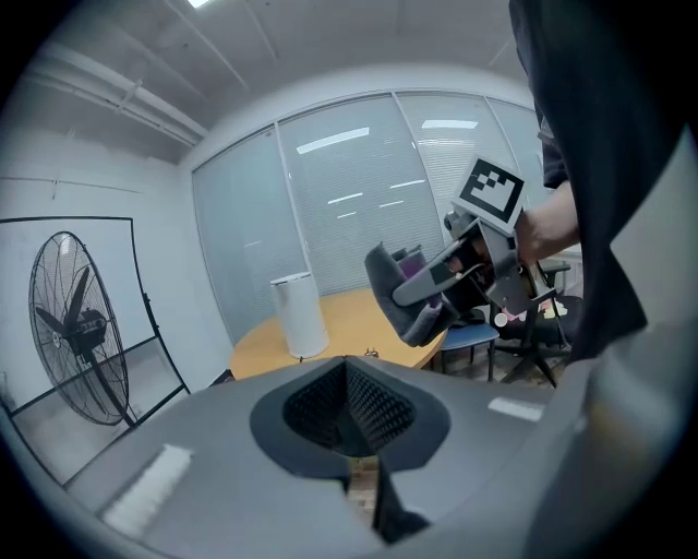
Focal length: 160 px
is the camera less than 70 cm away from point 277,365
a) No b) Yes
b) Yes
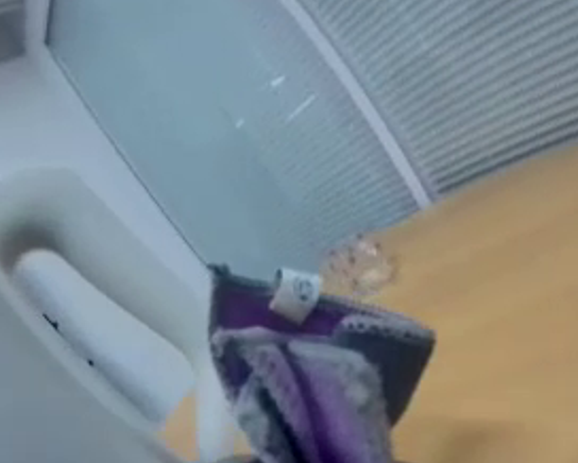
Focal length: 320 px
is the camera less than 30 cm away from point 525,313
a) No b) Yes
b) Yes
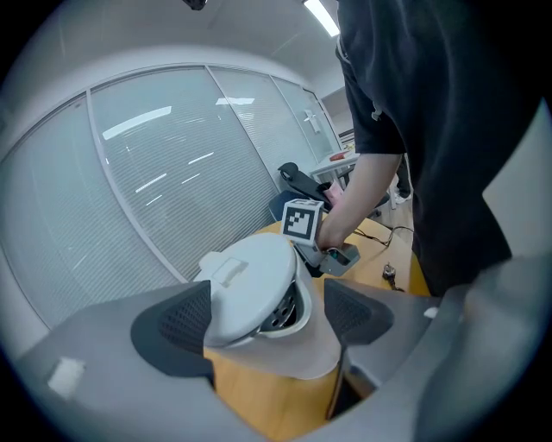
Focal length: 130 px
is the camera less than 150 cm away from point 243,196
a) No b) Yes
b) Yes
